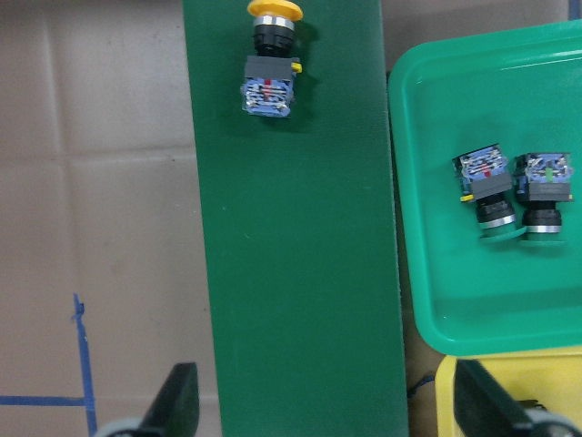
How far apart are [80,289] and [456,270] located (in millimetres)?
364

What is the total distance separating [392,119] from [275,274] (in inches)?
6.24

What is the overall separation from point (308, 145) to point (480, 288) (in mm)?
207

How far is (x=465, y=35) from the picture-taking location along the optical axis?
368mm

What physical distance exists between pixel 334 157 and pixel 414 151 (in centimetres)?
9.8

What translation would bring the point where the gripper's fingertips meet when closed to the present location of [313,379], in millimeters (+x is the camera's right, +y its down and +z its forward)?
(2, 68, 169)

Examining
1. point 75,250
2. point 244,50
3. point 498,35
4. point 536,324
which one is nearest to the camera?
point 244,50

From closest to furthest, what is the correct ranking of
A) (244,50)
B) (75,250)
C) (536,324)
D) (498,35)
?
(244,50)
(498,35)
(536,324)
(75,250)

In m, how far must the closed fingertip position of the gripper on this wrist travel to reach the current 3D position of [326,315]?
0.166

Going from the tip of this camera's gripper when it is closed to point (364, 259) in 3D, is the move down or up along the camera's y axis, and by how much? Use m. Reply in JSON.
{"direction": "up", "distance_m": 0.027}

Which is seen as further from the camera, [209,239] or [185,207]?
[185,207]

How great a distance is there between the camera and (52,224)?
419mm

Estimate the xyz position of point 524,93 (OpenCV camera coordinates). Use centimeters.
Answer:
(19.8, -10.6, 36.4)

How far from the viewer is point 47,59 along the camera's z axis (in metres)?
0.406

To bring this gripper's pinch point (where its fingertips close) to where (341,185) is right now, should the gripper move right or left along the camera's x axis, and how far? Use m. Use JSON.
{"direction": "right", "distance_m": 0.023}

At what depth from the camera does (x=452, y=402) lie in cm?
36.6

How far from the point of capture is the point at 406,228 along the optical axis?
13.91 inches

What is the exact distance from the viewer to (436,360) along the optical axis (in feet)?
1.281

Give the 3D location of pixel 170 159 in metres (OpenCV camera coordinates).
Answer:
(-0.120, -0.053, 0.401)

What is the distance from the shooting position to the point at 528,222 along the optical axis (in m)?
0.349

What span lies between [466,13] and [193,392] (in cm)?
37.5

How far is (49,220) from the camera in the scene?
1.373ft

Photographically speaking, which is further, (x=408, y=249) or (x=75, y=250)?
(x=75, y=250)

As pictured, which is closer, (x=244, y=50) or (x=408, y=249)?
(x=244, y=50)

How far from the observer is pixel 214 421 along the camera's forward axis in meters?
0.418

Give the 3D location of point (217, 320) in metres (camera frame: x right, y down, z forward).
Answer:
(-0.062, 0.083, 0.333)

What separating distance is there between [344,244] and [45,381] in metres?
0.351
